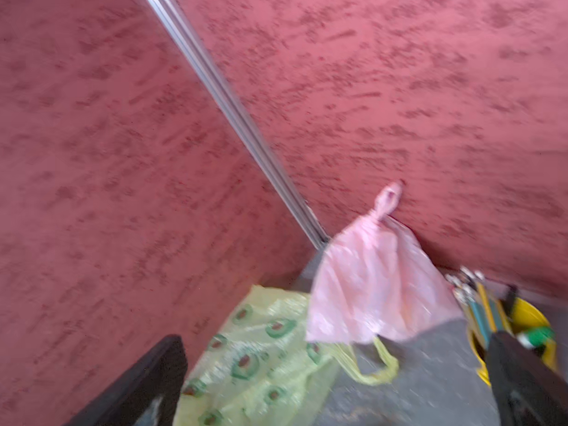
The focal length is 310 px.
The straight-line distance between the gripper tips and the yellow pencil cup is 42.2 centimeters.
